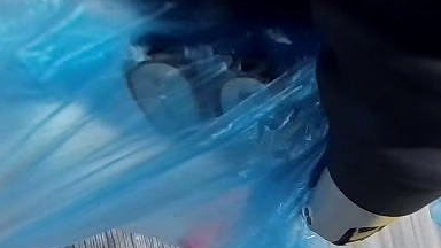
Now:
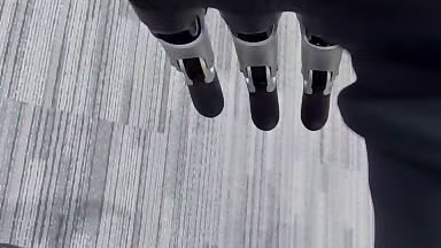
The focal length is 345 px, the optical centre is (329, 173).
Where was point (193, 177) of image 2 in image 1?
hidden
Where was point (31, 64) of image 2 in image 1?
out of view
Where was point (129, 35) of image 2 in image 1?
hidden
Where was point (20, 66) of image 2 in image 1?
out of view
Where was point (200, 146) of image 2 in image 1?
hidden
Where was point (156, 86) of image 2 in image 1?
hidden
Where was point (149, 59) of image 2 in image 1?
hidden
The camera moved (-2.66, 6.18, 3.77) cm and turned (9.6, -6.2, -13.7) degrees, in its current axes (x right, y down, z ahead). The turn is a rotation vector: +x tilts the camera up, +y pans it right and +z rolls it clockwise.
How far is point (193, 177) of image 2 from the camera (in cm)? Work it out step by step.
Match in image 1: hidden, so can't triangulate
Estimated depth ≈ 56.9 cm
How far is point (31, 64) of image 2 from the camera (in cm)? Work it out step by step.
Match in image 1: out of view, so can't triangulate
Estimated depth ≈ 48.2 cm
